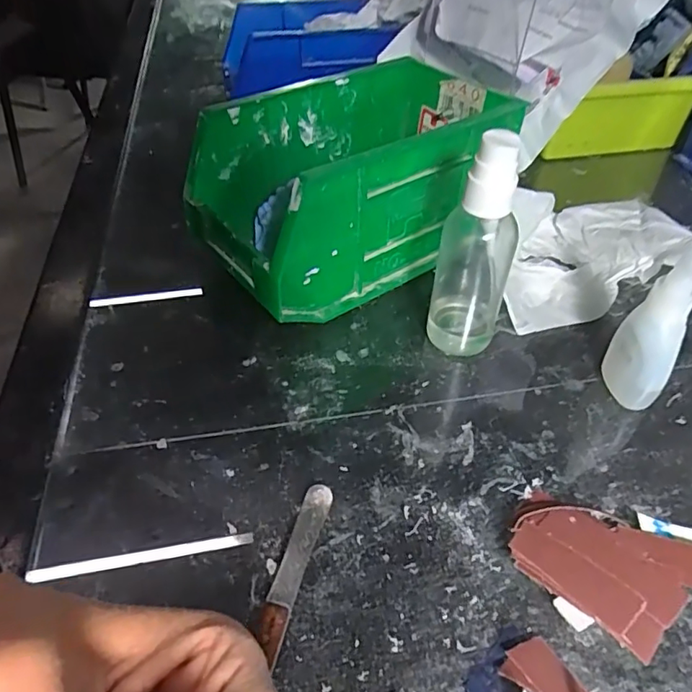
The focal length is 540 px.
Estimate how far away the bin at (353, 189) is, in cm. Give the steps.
Edge pixels: (195, 129), (520, 129)
Physical size ≈ 19.1 cm
Size in pixels = 520 - 195 = 325 px
Depth = focal length * physical size / size in pixels = 540 * 19.1 / 325 = 31.7 cm
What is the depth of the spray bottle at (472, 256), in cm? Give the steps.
Edge pixels: (508, 130), (448, 355)
Physical size ≈ 10.9 cm
Size in pixels = sqrt((508 - 448)^2 + (355 - 130)^2) = 233 px
Depth = focal length * physical size / size in pixels = 540 * 10.9 / 233 = 25.3 cm
